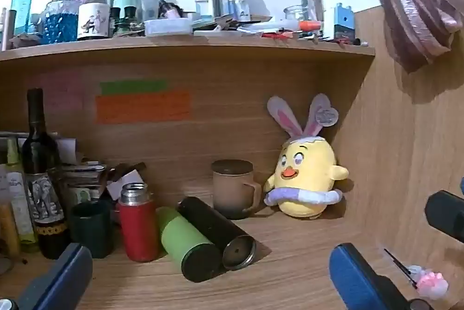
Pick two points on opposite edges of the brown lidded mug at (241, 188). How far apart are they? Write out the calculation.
True size ≈ 10.9 cm
Opposite edges: (211, 189), (261, 188)
Size in pixels = √((261 − 211)² + (189 − 188)²) = 50 px
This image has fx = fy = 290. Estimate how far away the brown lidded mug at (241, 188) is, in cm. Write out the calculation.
Depth = focal length × true size ÷ size in pixels = 290 × 10.9 ÷ 50 = 63.2 cm
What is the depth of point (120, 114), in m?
0.60
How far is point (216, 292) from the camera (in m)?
0.39
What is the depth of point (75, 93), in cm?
56.5
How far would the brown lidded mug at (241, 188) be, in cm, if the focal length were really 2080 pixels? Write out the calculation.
Depth = focal length × true size ÷ size in pixels = 2080 × 10.9 ÷ 50 = 453.4 cm
